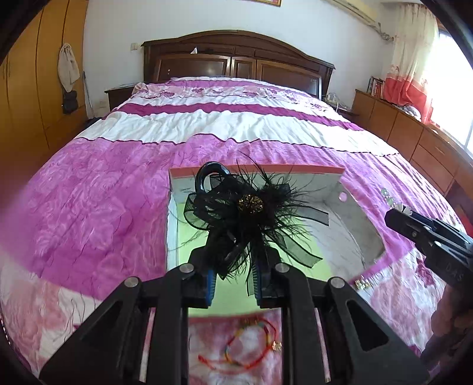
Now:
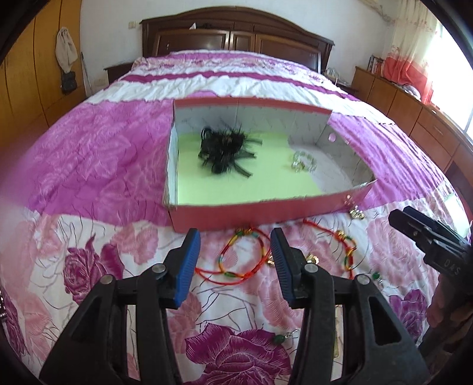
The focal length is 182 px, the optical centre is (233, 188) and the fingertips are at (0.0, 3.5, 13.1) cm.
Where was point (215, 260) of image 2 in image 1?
[221, 350]
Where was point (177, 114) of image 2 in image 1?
[174, 184]
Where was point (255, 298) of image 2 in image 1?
[258, 379]
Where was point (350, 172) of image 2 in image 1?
[359, 236]
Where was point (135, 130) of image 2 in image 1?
[130, 189]
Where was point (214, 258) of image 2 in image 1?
[220, 349]
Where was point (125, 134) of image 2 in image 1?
[119, 195]
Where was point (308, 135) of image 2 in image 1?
[316, 193]
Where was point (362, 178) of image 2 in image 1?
[371, 246]
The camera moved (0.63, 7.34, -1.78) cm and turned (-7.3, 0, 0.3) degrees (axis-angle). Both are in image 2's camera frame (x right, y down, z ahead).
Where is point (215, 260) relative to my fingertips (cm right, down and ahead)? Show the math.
Match in image 1: (221, 350)
Lens distortion: too large to triangulate
Depth ~ 16.1 cm
Right of the camera ~ -1.6 cm
Down from the camera ~ 6.7 cm
Offset = (right, down, depth) - fingertips = (-1.6, 6.7, 16.1) - (0.0, 3.5, 13.1) = (-1.6, 3.2, 3.0) cm
Would closing now pinch that exact spot? no
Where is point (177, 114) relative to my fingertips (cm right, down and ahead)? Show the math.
Match in image 1: (174, 184)
Lens distortion: too large to triangulate
Depth ~ 23.9 cm
Right of the camera ~ -8.0 cm
Down from the camera ~ -10.7 cm
Offset = (right, down, depth) - fingertips = (-8.0, -10.7, 23.9) - (0.0, 3.5, 13.1) = (-8.0, -14.2, 10.8) cm
Would closing now pinch that exact spot? no
